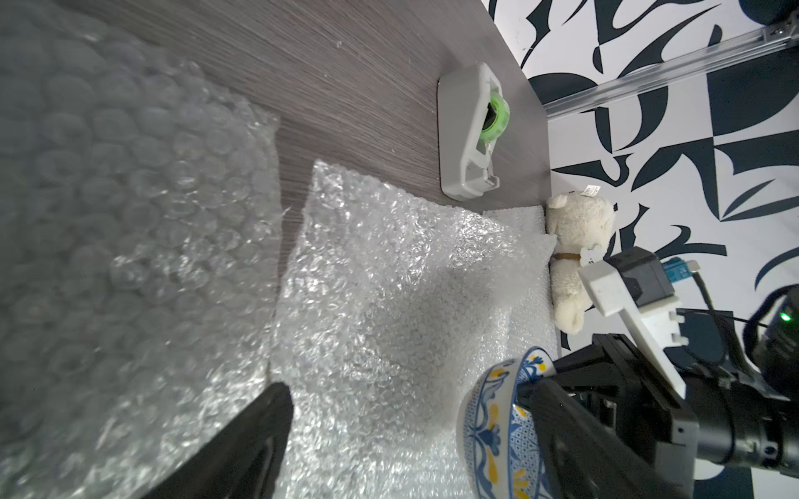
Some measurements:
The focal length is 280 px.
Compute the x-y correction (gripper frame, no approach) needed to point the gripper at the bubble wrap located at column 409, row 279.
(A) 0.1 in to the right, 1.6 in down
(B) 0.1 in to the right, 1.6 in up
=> A
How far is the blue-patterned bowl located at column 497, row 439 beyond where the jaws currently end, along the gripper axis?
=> 1.3 in
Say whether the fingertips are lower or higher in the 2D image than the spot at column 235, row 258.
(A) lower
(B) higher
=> A
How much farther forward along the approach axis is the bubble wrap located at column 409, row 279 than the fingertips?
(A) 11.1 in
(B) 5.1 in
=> B
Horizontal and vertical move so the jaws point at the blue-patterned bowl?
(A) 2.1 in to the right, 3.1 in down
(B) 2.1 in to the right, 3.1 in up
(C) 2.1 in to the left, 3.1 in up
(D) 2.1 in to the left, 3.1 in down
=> A
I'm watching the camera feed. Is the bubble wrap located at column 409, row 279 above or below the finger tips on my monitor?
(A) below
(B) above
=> B
